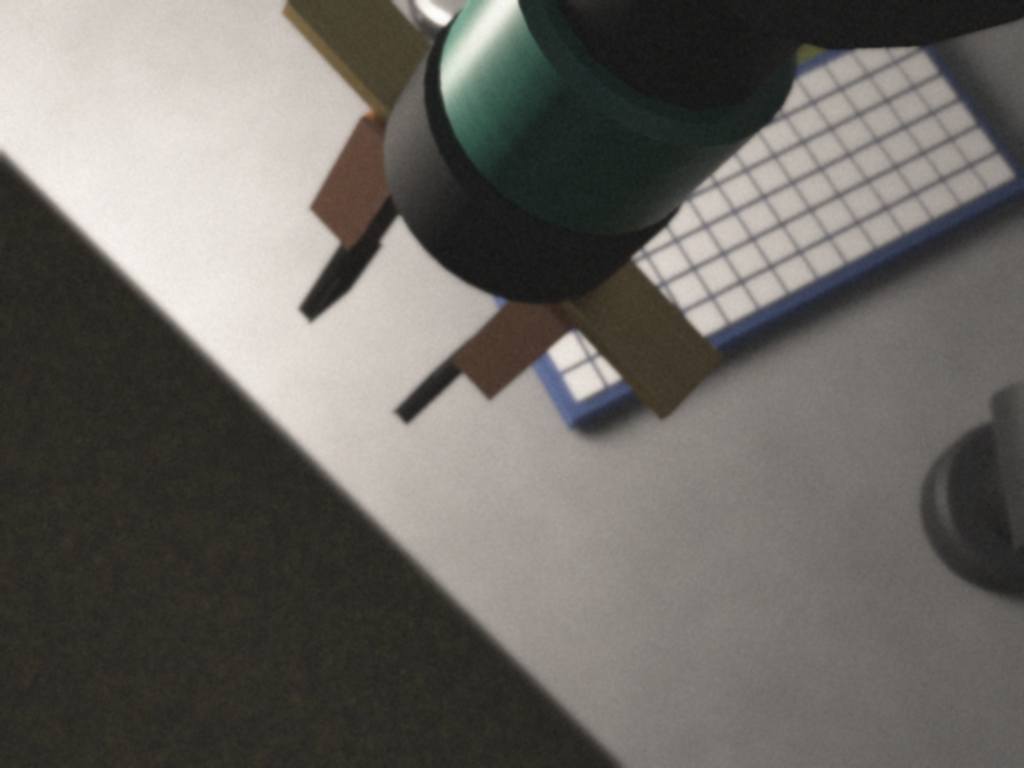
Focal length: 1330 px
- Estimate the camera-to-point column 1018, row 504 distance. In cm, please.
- approx. 59.8 centimetres
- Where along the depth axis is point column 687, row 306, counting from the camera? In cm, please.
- approx. 72.0 centimetres
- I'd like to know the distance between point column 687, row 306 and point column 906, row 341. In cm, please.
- approx. 12.6 centimetres
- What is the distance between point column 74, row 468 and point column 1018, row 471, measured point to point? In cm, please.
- approx. 128.9 centimetres
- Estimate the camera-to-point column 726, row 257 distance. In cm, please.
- approx. 73.3 centimetres
